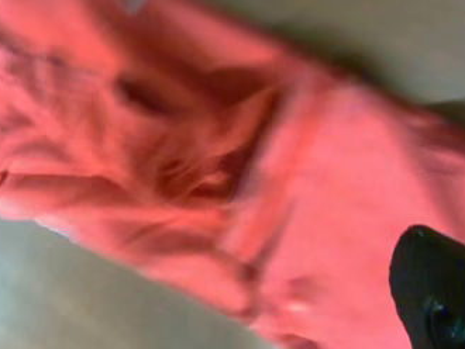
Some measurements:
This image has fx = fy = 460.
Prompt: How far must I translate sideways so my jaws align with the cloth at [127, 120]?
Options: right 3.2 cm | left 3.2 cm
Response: left 3.2 cm

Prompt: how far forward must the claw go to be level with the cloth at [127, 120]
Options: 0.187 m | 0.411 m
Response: 0.187 m

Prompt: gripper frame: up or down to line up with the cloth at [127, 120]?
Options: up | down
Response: down

